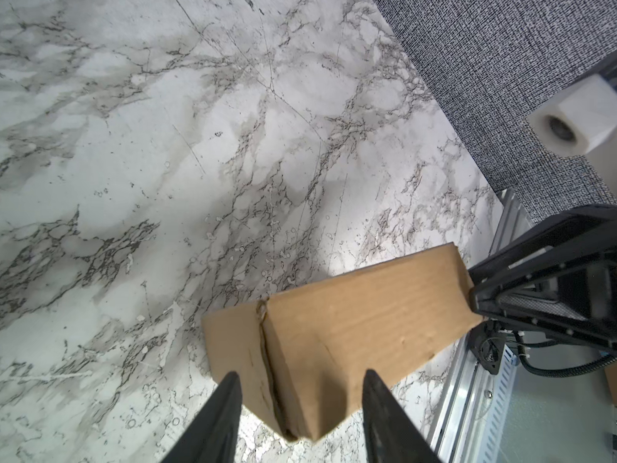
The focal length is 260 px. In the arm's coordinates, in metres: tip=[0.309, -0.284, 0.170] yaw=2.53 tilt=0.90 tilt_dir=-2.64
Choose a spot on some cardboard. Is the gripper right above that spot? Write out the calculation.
Cardboard: at (300, 343)
Going straight down, the gripper lands at: (298, 382)
Offset right in the image ≈ -0.004 m
Offset up in the image ≈ 0.013 m
Image right, in the arm's axes = (cos(yaw), sin(yaw)) = (cos(2.53), sin(2.53)) = (-0.819, 0.574)
Image up, in the arm's axes = (-sin(yaw), cos(yaw)) = (-0.574, -0.819)
Move = offset right × image right + offset up × image up = -0.004 × (-0.819, 0.574) + 0.013 × (-0.574, -0.819) = (-0.004, -0.013) m
Goal = tip + move = (0.309, -0.284) + (-0.004, -0.013) = (0.305, -0.297) m
Length of the move = √((-0.004)² + (-0.013)²) = 0.014 m
Lined up (within 0.02 m)? 0.014 < 0.02, so yes
